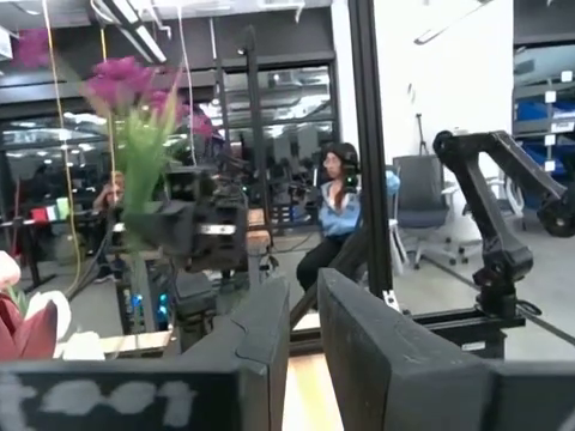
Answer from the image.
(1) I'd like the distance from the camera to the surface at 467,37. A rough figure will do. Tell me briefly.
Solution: 4.0 meters.
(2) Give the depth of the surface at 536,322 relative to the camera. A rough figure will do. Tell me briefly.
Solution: That's 2.7 meters.
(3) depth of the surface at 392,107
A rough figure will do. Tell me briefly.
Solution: Its depth is about 4.1 meters.
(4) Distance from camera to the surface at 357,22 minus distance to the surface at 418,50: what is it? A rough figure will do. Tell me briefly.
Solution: Just about -3.3 meters.
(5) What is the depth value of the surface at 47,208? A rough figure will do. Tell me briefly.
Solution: Approximately 3.8 meters.
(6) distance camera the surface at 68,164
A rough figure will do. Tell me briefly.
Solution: Roughly 4.3 meters from the viewpoint.
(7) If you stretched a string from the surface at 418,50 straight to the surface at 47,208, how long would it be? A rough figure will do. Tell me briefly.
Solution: I get 4.1 meters.
